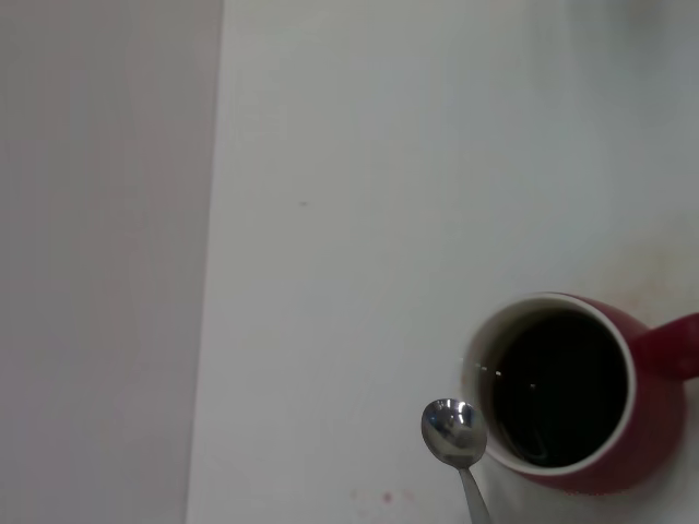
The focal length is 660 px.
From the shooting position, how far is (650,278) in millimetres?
366

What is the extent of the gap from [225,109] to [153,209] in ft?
0.478

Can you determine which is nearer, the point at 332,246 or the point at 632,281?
the point at 632,281

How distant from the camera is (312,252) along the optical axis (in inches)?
20.47

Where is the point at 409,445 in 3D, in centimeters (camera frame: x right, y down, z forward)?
(4.3, 11.6, 42.6)

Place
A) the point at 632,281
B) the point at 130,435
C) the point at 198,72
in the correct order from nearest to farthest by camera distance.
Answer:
1. the point at 632,281
2. the point at 130,435
3. the point at 198,72

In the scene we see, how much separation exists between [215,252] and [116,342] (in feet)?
0.441

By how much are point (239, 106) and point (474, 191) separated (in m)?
0.274

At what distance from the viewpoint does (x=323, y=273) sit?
508 mm

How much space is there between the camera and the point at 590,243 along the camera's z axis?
0.390 m

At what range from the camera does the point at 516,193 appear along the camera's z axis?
1.403 ft

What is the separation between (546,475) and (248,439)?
27.8 cm

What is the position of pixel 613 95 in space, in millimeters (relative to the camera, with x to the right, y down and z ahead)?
(164, -103, 406)

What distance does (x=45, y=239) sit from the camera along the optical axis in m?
0.448

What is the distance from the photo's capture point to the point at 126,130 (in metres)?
0.530

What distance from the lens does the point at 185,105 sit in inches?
23.63

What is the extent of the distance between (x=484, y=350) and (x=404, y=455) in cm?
12.4

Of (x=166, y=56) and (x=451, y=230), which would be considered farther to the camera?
(x=166, y=56)

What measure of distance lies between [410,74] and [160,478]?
1.172 feet

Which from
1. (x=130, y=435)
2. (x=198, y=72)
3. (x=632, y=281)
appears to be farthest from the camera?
(x=198, y=72)

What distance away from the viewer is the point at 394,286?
46.5cm

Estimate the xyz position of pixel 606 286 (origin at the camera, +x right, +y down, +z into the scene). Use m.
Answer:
(0.149, 0.012, 0.378)
